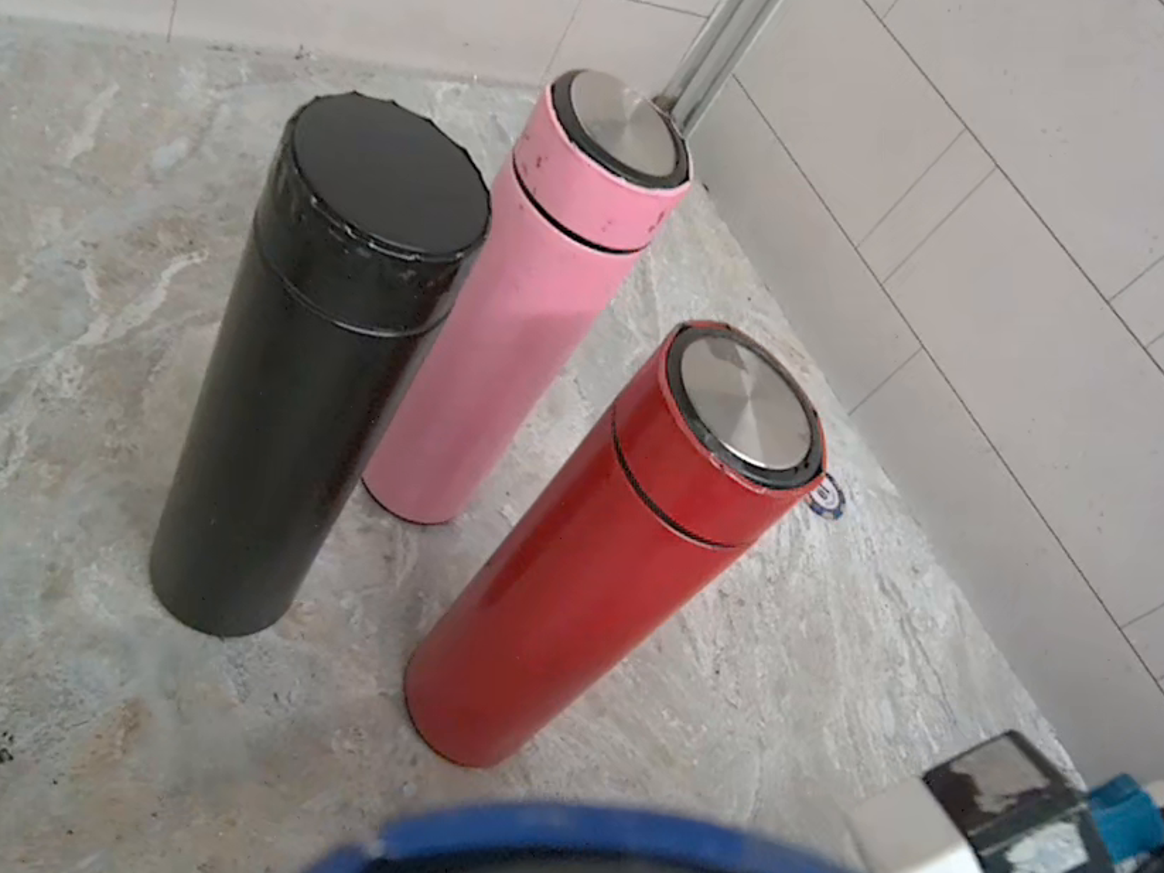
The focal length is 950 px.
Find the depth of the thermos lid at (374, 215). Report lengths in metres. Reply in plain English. The camera sees the thermos lid at (374, 215) at a depth of 0.26m.
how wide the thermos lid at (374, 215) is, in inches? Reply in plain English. In reality, the thermos lid at (374, 215) is 2in wide.
